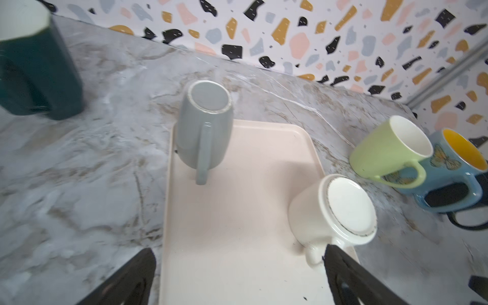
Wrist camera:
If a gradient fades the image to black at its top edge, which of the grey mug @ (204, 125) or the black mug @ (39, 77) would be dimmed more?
The black mug.
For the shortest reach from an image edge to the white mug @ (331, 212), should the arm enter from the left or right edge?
Right.
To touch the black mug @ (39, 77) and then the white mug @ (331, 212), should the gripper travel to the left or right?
Right.
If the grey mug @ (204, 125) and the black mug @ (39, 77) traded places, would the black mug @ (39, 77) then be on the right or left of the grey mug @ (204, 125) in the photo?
Right.
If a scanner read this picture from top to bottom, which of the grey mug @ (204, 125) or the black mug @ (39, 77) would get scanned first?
The black mug.
